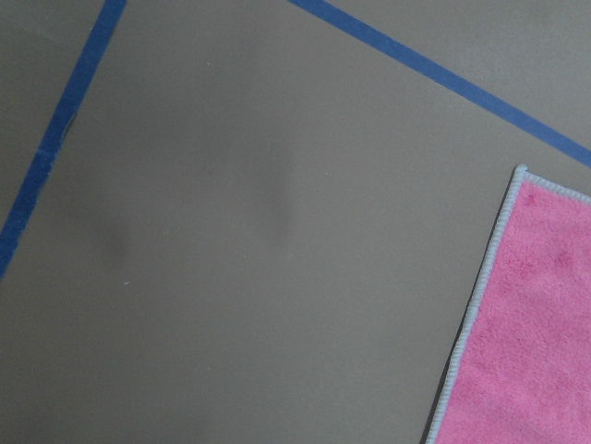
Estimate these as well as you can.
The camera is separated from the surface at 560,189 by 28.3 cm.
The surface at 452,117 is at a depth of 26.6 cm.
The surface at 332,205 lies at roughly 25.7 cm from the camera.
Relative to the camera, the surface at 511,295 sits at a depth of 28.1 cm.
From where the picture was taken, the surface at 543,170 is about 28.0 cm away.
